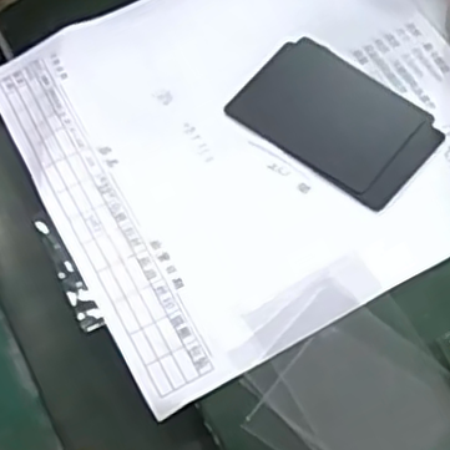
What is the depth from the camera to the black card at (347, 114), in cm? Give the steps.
Edge pixels: (259, 70), (417, 172)
True size across the line of sight ≈ 9.1 cm
Apparent size = √((417 - 259)² + (172 - 70)²) = 188 px
Focal length ≈ 800 px
Distance from the camera = focal length × true size / apparent size = 800 × 9.1 / 188 = 38.7 cm
